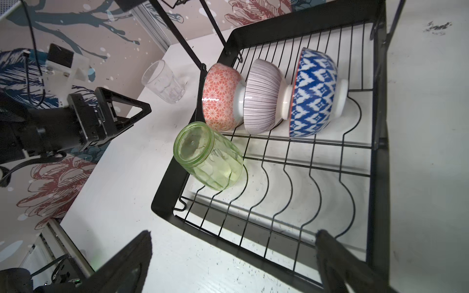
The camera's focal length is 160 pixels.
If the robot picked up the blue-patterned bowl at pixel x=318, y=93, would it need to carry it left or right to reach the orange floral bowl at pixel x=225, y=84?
Left
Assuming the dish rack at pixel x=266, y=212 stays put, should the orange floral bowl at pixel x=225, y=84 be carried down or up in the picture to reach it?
Down
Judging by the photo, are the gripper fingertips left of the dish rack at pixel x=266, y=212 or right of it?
Left
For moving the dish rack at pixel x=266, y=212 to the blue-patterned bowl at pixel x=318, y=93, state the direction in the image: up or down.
Up
